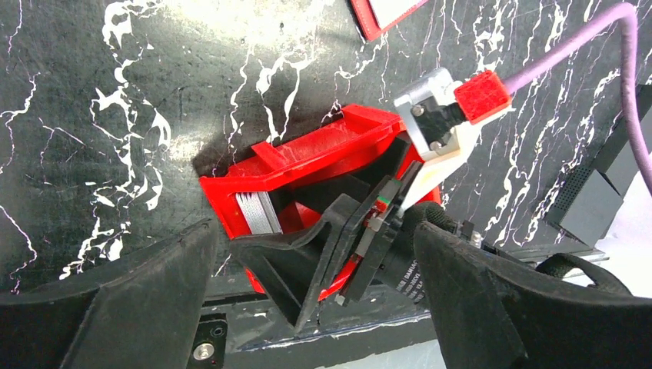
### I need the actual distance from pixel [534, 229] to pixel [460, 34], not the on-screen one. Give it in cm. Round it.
~37 centimetres.

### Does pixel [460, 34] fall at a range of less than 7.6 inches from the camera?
No.

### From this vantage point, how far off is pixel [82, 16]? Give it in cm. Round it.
~21 centimetres.

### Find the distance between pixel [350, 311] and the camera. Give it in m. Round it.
~0.42 metres.

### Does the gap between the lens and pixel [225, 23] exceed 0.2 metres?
Yes.

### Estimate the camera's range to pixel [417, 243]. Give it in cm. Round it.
~15 centimetres.

